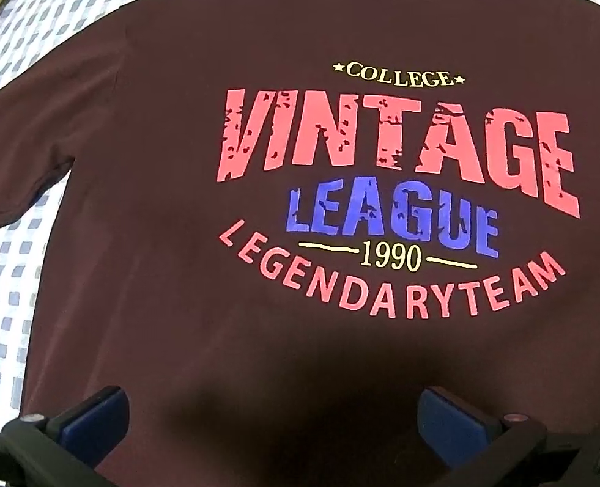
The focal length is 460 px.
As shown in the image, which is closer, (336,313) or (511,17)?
(336,313)

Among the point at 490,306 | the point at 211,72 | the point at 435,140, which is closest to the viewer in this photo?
the point at 490,306

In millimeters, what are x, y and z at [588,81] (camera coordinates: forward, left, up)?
(321, -254, 147)

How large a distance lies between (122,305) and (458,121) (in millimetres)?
281

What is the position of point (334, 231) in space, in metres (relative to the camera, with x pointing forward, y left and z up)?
(0.304, -0.023, 0.008)

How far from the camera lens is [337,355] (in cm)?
26.7

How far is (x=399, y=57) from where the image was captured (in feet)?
1.174

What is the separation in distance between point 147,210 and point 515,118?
29.3 centimetres

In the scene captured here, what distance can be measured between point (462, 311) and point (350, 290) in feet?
0.237

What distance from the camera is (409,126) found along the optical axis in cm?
32.9

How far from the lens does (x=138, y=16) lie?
432 millimetres

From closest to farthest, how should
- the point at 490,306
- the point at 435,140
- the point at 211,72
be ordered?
the point at 490,306, the point at 435,140, the point at 211,72

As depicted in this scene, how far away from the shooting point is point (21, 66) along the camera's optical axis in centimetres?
47.7

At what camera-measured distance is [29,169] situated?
374mm

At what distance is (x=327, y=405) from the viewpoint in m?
0.255

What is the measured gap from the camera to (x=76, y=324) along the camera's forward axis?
290mm

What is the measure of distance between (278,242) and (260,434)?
0.126 m

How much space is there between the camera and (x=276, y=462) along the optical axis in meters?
0.243

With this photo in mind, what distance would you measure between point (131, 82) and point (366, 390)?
1.114 feet

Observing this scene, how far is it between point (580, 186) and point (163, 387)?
32.0 cm

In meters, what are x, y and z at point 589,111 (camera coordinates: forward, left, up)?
(0.310, -0.241, 0.114)

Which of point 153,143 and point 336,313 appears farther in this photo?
point 153,143

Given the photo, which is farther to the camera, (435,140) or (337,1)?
(337,1)
